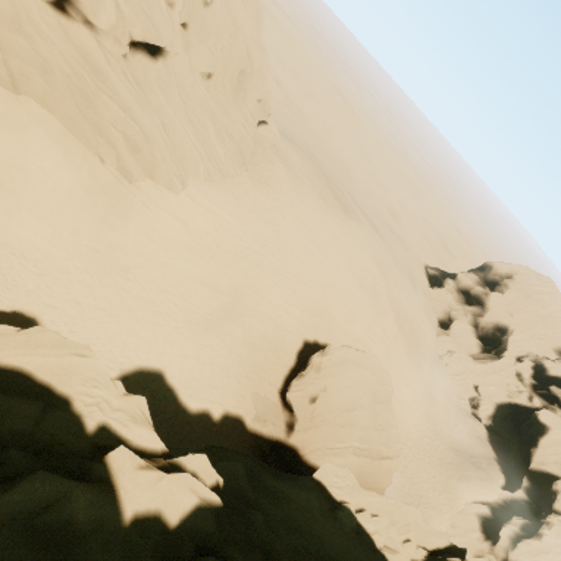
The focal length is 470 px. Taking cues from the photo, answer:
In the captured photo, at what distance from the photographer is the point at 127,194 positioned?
2687cm

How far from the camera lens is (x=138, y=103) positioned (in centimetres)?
2740

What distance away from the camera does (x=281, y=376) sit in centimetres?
3047

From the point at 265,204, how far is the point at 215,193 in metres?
5.76

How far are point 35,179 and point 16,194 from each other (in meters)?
1.18

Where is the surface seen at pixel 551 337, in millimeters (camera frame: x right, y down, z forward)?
(41146, 8965, 71952)

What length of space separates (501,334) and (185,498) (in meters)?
71.7

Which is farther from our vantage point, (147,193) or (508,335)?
(508,335)

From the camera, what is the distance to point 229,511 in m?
9.42

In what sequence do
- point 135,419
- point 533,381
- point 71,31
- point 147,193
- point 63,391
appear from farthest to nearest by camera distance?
point 533,381 → point 147,193 → point 71,31 → point 135,419 → point 63,391

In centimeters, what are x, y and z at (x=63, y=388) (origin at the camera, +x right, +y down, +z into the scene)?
(-370, 186, 775)

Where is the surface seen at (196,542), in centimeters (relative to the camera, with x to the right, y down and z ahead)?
(-132, 409, 682)

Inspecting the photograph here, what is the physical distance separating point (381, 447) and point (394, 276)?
33.4 meters

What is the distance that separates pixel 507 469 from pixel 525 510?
25.6 feet

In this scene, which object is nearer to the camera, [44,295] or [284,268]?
[44,295]

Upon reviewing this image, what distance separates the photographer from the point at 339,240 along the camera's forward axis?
1815 inches

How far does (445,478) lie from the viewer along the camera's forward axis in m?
40.2

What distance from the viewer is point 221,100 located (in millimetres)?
35669

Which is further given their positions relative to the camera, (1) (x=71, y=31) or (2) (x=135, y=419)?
(1) (x=71, y=31)

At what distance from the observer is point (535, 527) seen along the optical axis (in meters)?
37.2

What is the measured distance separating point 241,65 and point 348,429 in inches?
1037

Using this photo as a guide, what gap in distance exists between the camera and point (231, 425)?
25.8 m

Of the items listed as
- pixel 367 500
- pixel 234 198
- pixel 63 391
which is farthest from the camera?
pixel 234 198
